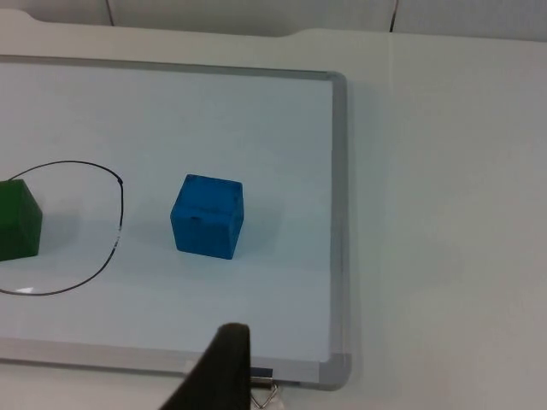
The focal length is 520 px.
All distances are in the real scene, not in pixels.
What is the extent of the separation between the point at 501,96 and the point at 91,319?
511 millimetres

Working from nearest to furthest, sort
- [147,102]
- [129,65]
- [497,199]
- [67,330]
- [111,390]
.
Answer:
[111,390] → [67,330] → [497,199] → [147,102] → [129,65]

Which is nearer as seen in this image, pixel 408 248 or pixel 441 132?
pixel 408 248

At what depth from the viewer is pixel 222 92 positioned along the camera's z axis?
61.5 cm

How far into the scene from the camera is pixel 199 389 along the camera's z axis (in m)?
0.087

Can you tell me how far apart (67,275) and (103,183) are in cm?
11.0

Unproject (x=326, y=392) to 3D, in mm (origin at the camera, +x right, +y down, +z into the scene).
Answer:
(40, 129, 389)

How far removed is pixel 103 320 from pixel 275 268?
0.148 metres

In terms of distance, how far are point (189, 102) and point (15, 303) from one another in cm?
29.0

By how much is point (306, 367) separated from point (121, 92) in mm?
396

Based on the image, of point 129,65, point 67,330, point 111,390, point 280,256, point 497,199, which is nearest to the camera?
point 111,390

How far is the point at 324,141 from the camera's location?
0.561 m

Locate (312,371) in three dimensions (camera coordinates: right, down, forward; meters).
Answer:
(0.030, 0.115, 0.395)

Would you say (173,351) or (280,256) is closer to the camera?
(173,351)

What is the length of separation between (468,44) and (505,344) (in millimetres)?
435

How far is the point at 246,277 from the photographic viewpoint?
0.449m

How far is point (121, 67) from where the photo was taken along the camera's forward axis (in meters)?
0.647

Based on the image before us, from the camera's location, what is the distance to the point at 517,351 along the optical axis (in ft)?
1.348

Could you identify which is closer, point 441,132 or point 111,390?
point 111,390

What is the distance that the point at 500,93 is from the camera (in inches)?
24.48

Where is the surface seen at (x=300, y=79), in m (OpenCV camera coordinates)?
(0.034, -0.171, 0.632)

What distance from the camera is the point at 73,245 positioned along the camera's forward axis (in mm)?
471

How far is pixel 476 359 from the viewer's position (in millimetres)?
406
